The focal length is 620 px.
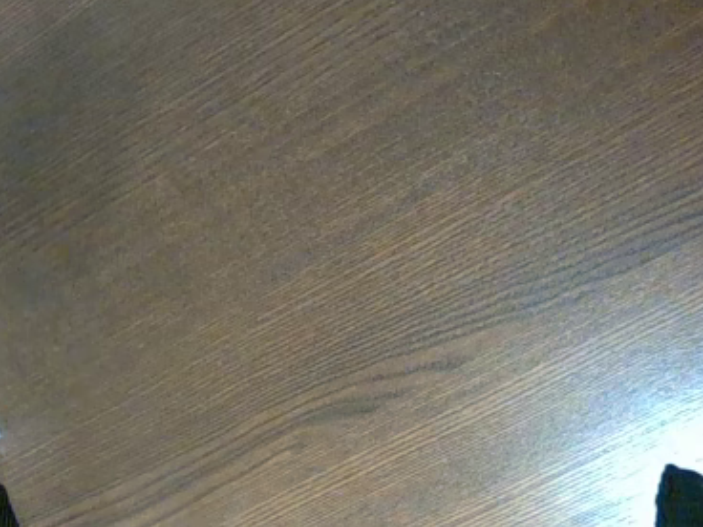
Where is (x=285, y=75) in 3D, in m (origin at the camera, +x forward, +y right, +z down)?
(0.340, -0.036, -0.102)

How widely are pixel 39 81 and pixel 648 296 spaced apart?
0.353 m

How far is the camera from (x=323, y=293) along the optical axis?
33.5cm

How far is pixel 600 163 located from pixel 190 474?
0.276 m

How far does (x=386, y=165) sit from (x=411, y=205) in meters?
0.025

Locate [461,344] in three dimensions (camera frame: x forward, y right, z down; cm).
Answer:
(33.1, 5.7, 4.3)

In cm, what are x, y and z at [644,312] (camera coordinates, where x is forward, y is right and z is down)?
(32.7, 14.9, 2.5)

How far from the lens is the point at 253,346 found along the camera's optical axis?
336mm

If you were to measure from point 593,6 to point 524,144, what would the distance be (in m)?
0.078

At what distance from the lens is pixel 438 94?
0.335 meters

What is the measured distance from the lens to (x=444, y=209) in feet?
1.094

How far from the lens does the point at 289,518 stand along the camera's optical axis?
1.090ft

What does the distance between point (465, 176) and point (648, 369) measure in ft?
0.448

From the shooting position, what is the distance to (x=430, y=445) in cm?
33.0

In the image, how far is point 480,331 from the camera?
330 mm

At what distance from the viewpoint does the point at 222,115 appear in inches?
13.43

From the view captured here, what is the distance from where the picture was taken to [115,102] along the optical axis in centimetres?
34.4

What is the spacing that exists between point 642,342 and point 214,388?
0.226 m
